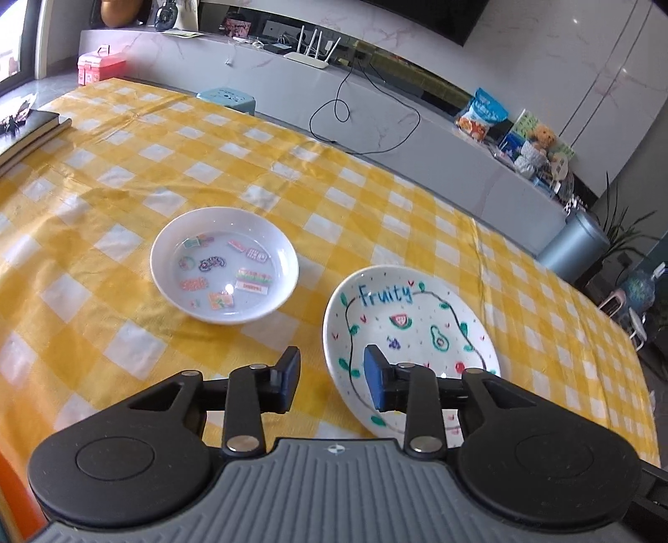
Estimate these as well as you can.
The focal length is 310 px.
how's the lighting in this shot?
bright and fairly even
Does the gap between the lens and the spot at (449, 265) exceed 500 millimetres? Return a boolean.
False
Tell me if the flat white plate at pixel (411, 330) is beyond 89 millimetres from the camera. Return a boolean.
True
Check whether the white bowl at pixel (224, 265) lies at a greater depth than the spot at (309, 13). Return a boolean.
False
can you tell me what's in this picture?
a black and grey gripper is held over a table with a yellow and white cloth and two decorated white dishes, with a marble-look console and various household items in the background.
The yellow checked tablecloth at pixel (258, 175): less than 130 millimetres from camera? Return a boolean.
False
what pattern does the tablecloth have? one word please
checked
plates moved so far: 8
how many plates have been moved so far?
8 plates
